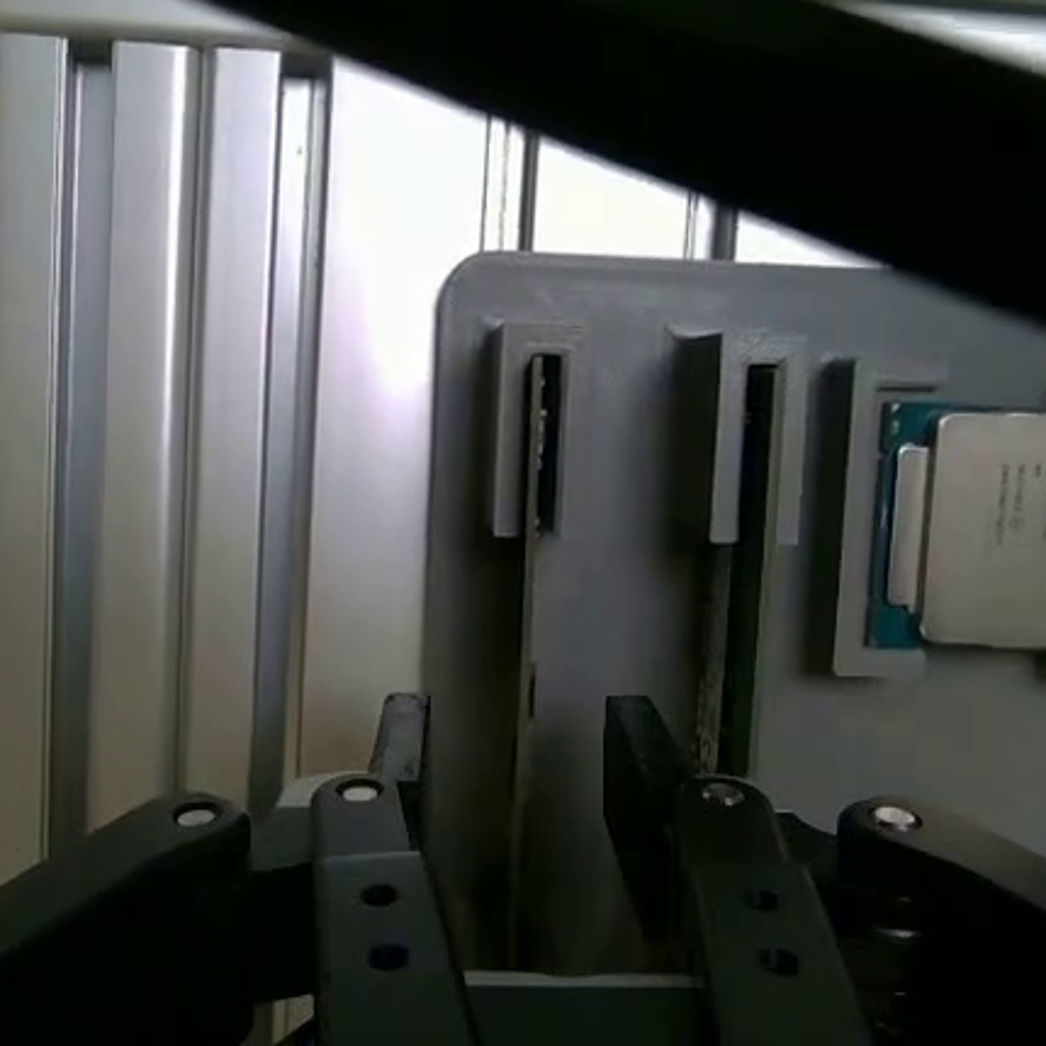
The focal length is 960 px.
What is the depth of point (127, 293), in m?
0.183
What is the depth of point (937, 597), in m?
0.172
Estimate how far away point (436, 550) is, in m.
0.185
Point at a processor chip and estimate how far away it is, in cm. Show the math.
Location: (1013, 509)
Edges: (1009, 649), (1020, 411)
Apparent size = sqrt((1020 - 1009)^2 + (649 - 411)^2) = 238 px
Actual size: about 4.3 cm
Distance = focal length * actual size / apparent size = 960 * 4.3 / 238 = 17.3 cm
